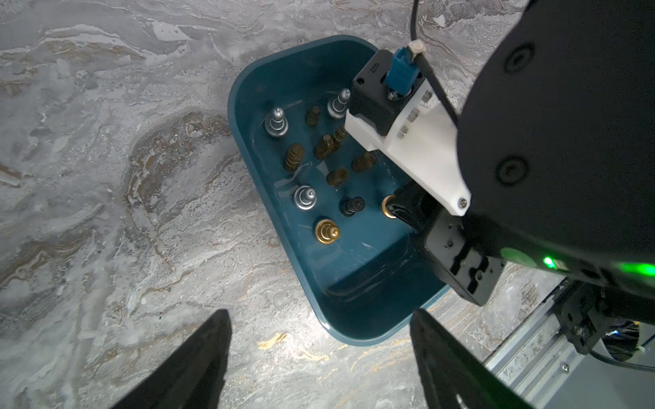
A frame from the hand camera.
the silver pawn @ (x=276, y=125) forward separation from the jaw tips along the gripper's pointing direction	0.177 m
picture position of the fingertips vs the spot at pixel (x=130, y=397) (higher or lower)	higher
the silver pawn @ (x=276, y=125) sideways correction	left: 0.047 m
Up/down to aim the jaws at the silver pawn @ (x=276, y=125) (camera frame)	up
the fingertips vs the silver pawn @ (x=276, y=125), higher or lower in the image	lower
